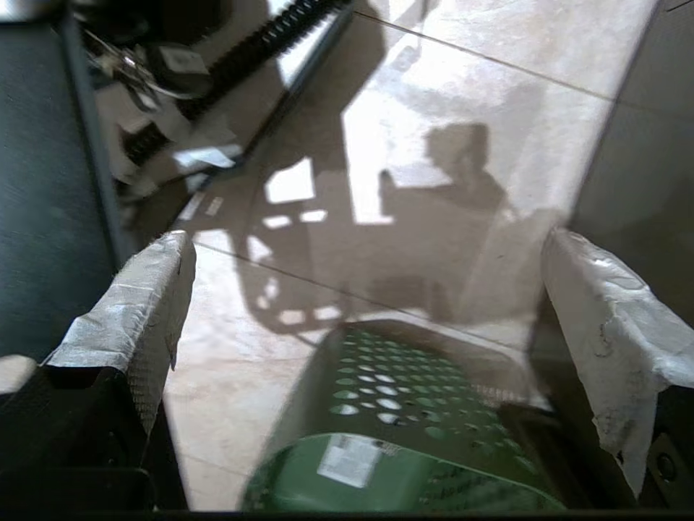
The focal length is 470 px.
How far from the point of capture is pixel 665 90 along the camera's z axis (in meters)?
0.48

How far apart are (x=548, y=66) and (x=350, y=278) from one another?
0.37 meters

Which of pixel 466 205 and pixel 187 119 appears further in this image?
pixel 466 205

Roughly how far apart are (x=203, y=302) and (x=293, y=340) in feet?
0.48

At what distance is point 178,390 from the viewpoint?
0.73m

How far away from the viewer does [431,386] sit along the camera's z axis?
518 mm

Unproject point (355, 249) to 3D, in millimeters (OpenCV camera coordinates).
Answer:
(11, -16, 660)

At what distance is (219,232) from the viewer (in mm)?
665

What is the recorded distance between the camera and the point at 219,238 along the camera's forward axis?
0.67 meters

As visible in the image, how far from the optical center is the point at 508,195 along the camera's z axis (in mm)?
627

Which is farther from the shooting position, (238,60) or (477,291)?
(477,291)

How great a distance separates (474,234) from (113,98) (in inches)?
18.41

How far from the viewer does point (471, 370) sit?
69.4 cm

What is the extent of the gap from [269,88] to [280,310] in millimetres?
388

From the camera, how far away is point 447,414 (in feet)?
1.46

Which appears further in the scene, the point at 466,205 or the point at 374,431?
the point at 466,205

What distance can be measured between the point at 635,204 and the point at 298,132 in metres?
0.40

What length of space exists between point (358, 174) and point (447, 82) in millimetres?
162

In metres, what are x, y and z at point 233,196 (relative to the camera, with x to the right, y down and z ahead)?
(-0.160, -0.090, 0.651)

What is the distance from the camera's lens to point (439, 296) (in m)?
0.67

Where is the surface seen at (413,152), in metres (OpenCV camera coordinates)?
(0.087, -0.144, 0.622)
